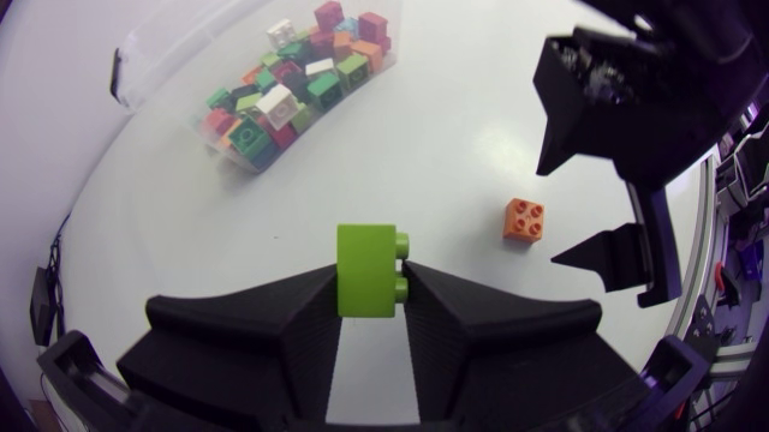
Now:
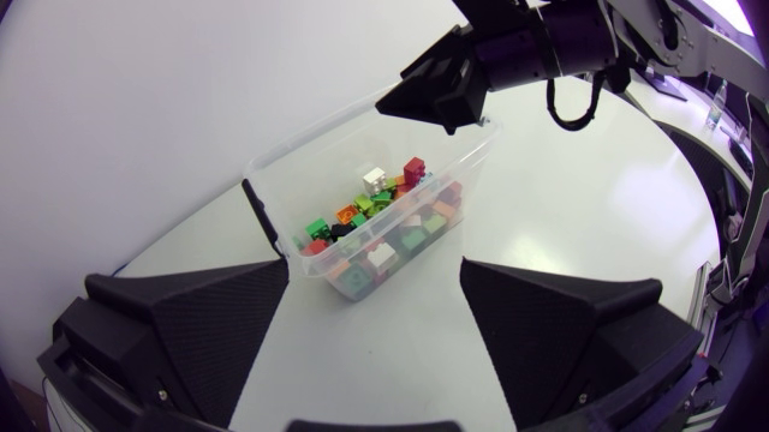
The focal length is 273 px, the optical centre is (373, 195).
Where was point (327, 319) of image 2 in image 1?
[228, 203]
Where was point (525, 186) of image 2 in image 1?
[477, 33]
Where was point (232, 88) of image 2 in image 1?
out of view
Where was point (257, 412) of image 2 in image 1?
hidden
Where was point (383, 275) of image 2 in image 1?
[286, 131]
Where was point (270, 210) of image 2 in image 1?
[127, 62]
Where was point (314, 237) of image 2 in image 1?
[213, 107]
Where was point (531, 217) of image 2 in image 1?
[487, 62]
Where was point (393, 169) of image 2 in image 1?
[307, 23]
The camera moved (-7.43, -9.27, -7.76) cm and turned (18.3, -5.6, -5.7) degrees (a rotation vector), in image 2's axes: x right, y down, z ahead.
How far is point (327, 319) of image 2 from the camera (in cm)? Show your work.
In image 1: (228, 203)
Lens distortion: too large to triangulate
Estimated depth ≈ 34.9 cm
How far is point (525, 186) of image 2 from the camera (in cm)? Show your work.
In image 1: (477, 33)
Lens distortion: too large to triangulate
Estimated depth ≈ 44.5 cm
